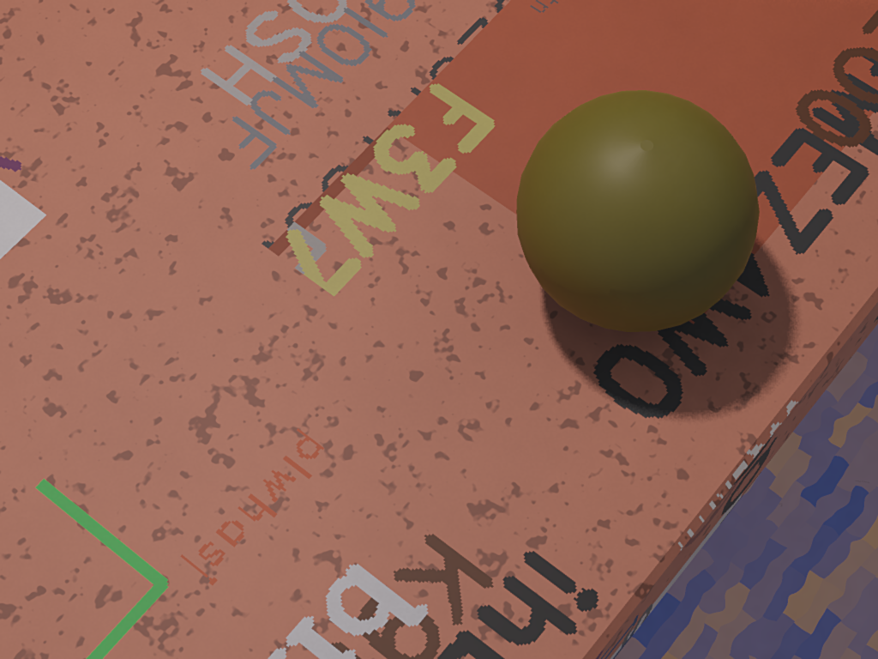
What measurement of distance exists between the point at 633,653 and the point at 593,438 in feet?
2.377

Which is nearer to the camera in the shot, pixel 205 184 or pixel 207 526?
pixel 207 526

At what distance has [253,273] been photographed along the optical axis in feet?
1.482

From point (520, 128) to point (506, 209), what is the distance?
0.082 feet

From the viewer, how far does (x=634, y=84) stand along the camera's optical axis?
476mm

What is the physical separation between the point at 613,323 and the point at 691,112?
0.168 ft

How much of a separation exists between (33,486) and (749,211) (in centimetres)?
17.9

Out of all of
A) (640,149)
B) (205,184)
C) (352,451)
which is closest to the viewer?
(640,149)

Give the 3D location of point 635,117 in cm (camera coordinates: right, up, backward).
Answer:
(4.4, 4.7, -40.4)

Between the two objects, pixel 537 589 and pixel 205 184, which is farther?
pixel 205 184

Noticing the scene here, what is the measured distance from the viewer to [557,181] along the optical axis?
405 millimetres

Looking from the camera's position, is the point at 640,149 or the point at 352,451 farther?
the point at 352,451

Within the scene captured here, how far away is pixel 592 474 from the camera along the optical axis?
1.395 feet

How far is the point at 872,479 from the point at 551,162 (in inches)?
32.37

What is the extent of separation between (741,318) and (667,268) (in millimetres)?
50

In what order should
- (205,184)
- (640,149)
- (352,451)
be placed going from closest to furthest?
(640,149) → (352,451) → (205,184)

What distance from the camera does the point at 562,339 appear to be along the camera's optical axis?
44.2 centimetres

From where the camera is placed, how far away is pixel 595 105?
41.3cm

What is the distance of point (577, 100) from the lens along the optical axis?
0.474 metres

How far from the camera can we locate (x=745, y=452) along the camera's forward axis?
0.427 metres

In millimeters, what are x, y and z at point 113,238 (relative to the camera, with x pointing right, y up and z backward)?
(-82, 23, -457)

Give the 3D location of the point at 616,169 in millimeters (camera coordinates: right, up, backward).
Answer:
(39, 35, -398)

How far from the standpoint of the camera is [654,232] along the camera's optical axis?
0.397 m
